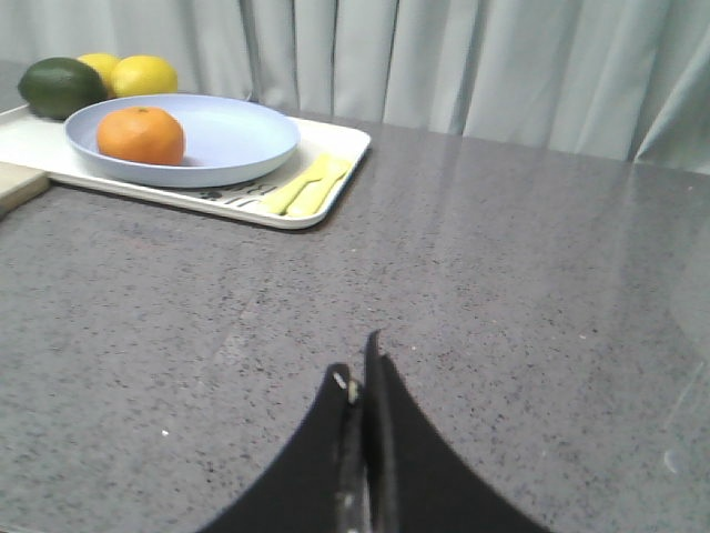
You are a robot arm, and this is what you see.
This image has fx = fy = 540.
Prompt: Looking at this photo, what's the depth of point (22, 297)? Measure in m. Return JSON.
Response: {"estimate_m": 0.347}

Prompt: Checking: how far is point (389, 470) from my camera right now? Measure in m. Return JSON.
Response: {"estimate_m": 0.074}

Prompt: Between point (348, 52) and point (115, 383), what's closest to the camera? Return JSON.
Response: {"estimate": "point (115, 383)"}

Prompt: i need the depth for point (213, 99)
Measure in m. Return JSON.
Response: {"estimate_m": 0.651}

